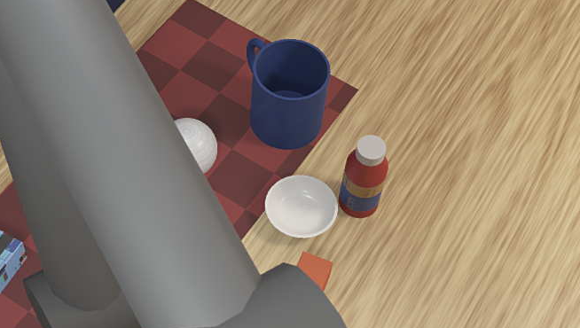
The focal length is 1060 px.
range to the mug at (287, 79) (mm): 1225
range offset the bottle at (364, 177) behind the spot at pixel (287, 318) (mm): 622
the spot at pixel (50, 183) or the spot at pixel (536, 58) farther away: spot at pixel (536, 58)
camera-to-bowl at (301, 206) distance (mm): 1159
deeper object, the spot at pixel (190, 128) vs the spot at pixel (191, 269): spot at pixel (190, 128)
